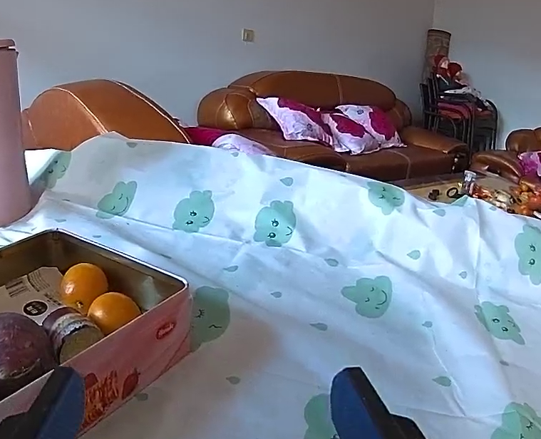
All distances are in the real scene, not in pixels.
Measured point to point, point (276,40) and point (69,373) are 330 cm apart.
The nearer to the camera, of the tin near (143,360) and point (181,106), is the tin near (143,360).
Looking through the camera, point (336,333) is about 31 cm away.
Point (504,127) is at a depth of 393 cm.
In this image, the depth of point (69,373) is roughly 10 cm.
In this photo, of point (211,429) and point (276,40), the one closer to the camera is point (211,429).
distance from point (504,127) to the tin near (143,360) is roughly 456 cm
